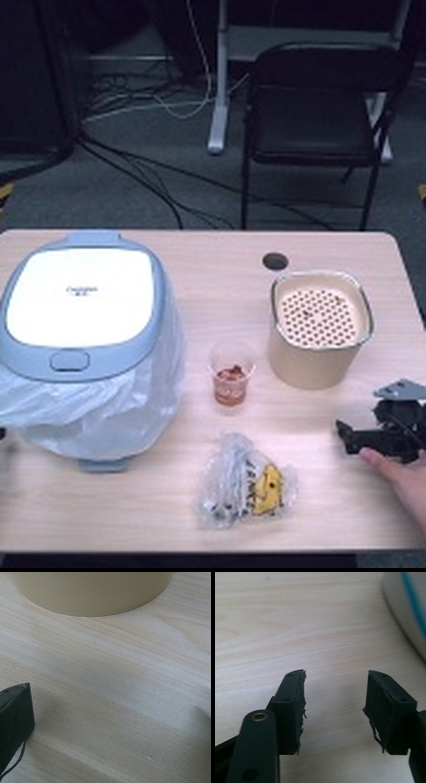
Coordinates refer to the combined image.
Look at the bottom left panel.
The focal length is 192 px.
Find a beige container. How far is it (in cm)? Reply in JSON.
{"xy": [91, 592], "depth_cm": 11.2}
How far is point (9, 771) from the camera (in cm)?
8.6
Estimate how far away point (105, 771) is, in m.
0.09
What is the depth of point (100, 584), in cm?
10.8
